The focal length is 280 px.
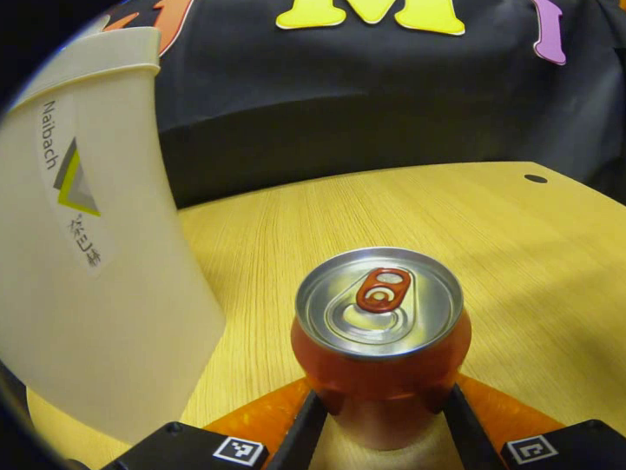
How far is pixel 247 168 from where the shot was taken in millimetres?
472

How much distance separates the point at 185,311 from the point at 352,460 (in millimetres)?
151

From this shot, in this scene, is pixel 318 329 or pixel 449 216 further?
pixel 449 216

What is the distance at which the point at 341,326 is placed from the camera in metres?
0.07

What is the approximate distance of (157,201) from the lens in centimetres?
15.7

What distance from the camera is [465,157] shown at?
511 millimetres

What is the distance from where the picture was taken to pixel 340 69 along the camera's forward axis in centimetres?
37.3

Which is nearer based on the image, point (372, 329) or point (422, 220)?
point (372, 329)

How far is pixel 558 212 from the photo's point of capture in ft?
0.99

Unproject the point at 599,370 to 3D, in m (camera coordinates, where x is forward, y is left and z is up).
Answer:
(0.092, -0.196, -0.107)

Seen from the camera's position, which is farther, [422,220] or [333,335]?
[422,220]

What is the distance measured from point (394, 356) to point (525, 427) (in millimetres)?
65

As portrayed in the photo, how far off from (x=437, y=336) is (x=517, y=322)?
0.548 feet

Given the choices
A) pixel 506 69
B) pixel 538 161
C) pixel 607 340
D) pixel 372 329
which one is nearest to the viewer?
pixel 372 329

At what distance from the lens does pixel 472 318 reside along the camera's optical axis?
179 millimetres

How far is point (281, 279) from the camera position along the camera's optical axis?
27.1 cm

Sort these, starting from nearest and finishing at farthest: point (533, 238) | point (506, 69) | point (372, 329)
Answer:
point (372, 329), point (533, 238), point (506, 69)

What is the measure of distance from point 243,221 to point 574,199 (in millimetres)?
575

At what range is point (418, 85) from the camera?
397 millimetres

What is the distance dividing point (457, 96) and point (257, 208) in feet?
1.39

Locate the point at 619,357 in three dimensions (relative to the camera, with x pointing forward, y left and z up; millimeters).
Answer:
(89, -225, -102)

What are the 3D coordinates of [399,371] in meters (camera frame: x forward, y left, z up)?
(0.061, -0.021, -0.040)

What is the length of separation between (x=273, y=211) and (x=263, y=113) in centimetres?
18.1
